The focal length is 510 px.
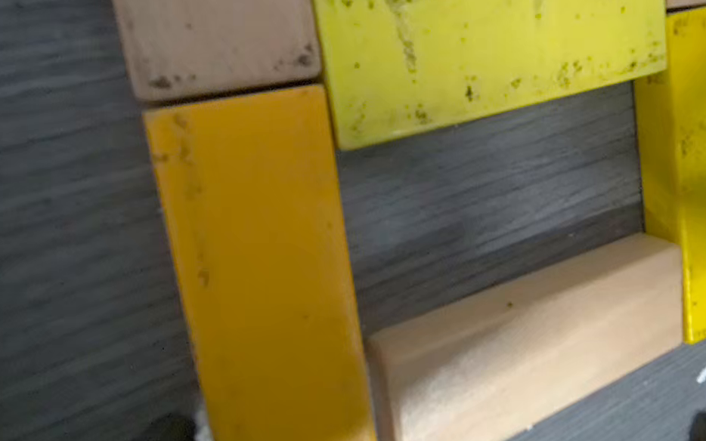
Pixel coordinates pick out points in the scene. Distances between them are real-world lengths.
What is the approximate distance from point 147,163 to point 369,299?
0.178 feet

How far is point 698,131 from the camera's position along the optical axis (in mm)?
125

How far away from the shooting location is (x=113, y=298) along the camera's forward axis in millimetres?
102

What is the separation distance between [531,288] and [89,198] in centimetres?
9.7

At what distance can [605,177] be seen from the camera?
5.41 inches

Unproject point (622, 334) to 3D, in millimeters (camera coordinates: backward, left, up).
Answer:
(-131, -73, -28)

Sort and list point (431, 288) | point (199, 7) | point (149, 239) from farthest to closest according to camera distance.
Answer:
point (431, 288) → point (149, 239) → point (199, 7)

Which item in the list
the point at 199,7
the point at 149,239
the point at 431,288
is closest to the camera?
the point at 199,7

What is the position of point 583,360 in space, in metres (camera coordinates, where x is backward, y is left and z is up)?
(-0.128, -0.060, -0.034)

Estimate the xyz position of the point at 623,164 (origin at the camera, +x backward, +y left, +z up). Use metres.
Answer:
(-0.139, -0.080, 0.016)

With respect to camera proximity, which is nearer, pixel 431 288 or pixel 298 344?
pixel 298 344

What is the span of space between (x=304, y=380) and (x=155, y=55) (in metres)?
0.060

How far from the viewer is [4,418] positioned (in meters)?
0.101

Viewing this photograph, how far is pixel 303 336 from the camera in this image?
0.100 metres

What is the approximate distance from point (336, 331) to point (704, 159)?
109 mm

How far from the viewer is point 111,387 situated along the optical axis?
106 millimetres

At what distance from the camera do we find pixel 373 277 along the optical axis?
12.0 centimetres

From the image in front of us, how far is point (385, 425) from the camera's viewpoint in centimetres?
11.6

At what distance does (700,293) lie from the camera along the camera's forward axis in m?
0.136

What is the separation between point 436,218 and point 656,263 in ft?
0.209

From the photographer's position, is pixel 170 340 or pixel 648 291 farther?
pixel 648 291

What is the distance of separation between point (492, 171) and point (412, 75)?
3.9 centimetres

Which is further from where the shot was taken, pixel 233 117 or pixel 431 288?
pixel 431 288
